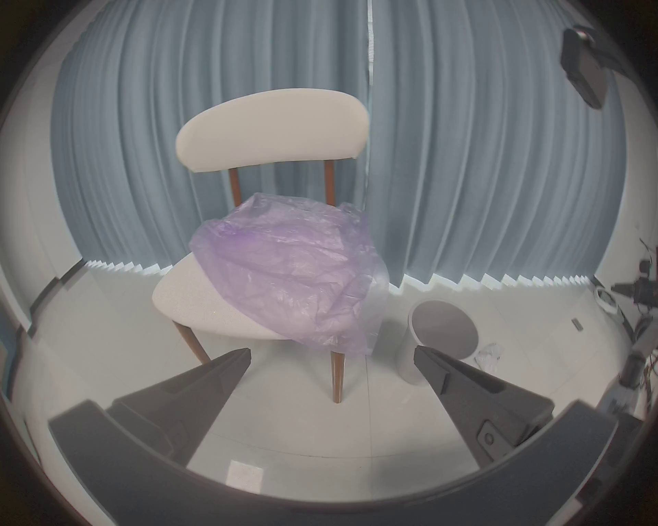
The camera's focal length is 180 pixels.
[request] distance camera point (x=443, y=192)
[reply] roughly 63.2 cm
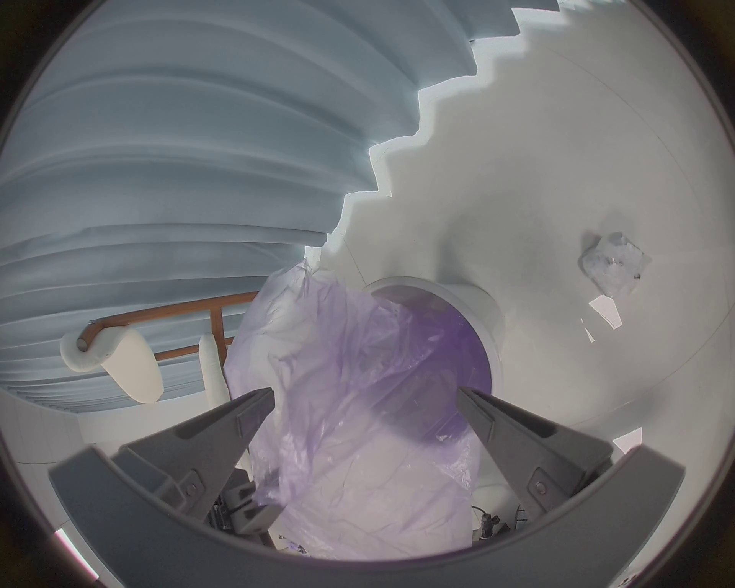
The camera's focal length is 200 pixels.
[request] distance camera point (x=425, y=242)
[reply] roughly 43.6 cm
